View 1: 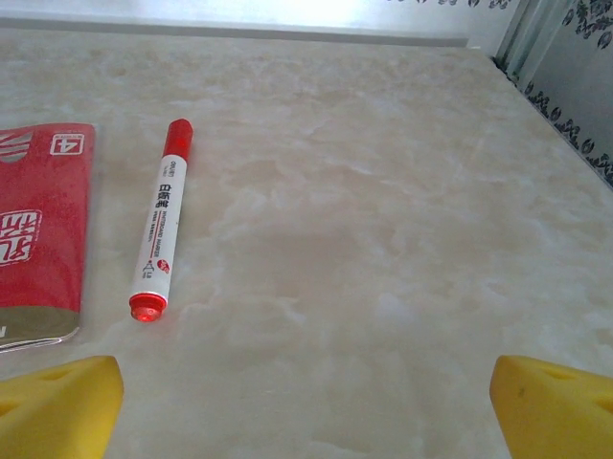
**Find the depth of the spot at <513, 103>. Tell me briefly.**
Depth: 35cm.

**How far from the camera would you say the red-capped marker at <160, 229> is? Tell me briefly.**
Estimated at 19cm.

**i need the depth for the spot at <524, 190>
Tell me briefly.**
About 26cm from the camera.

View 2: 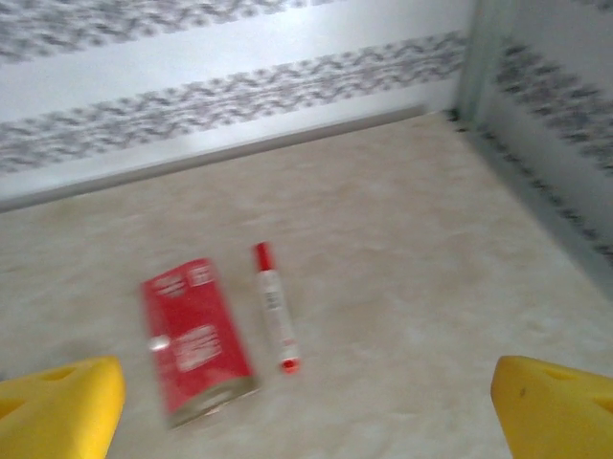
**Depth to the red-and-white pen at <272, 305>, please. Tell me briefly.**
I'd estimate 36cm.

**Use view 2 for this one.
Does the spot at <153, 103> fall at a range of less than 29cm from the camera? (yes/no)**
no

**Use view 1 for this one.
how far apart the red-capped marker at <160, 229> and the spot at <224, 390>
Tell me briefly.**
9cm

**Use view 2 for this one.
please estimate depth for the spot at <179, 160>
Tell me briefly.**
Close to 55cm.

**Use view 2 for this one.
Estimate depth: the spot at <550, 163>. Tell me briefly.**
About 47cm.

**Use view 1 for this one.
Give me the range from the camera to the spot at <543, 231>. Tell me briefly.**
23cm from the camera.

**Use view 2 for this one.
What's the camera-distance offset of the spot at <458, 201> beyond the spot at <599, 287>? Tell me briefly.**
by 9cm

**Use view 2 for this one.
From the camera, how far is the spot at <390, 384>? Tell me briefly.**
Roughly 32cm from the viewpoint.

